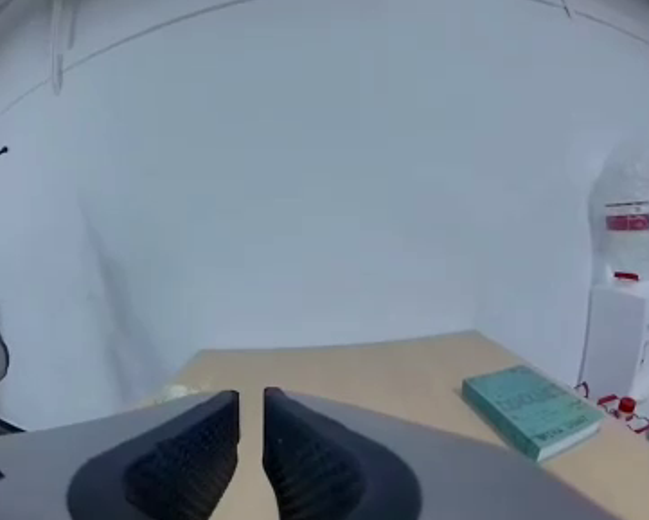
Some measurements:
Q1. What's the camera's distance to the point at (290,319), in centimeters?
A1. 103.8 centimeters

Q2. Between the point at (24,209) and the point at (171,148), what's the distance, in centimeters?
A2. 107.6 centimeters

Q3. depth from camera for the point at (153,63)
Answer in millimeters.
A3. 949 millimeters

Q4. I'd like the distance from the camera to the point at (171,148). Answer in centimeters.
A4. 98.8 centimeters

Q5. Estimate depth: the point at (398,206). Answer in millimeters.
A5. 1032 millimeters

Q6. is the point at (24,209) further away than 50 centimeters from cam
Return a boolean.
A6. true

